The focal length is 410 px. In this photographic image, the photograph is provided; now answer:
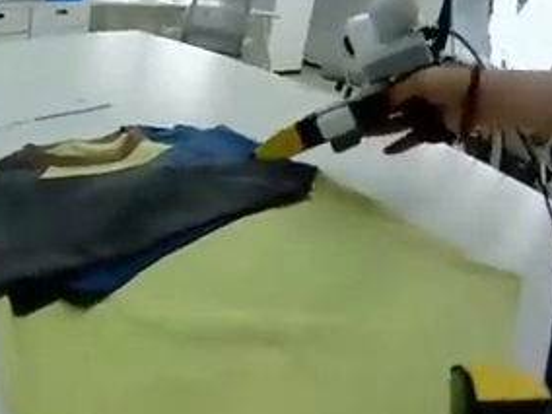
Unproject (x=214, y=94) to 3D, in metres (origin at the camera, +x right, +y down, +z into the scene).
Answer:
(-0.096, -0.183, 0.645)

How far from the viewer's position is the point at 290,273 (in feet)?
0.95

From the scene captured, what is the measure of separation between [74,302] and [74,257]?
0.03m

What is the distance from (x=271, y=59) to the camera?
13.683 feet

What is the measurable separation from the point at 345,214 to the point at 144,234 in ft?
0.61

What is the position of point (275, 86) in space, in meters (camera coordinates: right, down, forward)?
(0.002, -0.227, 0.757)

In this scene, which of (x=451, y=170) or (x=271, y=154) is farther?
(x=451, y=170)

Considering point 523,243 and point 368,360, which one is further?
point 523,243

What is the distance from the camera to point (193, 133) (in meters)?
0.47

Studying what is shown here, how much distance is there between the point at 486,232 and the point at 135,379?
0.40 m

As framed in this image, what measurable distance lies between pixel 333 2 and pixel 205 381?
5.17 meters

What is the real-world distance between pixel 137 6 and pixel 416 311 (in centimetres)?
300.6

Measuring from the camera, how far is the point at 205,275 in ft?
0.88

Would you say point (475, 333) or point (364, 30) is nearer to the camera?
point (475, 333)

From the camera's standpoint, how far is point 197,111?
0.55m

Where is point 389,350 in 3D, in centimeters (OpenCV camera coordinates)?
(7.4, 9.0, 24.3)

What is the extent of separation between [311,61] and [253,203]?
5.01 metres

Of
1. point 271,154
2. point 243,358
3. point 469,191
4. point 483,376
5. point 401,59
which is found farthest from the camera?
point 469,191

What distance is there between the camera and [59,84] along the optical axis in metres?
0.56

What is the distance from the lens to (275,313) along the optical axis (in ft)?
0.82

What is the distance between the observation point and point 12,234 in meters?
0.24

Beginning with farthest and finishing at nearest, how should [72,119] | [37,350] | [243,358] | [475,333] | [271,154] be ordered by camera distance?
[72,119] > [271,154] > [475,333] > [243,358] > [37,350]

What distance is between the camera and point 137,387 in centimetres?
18.0
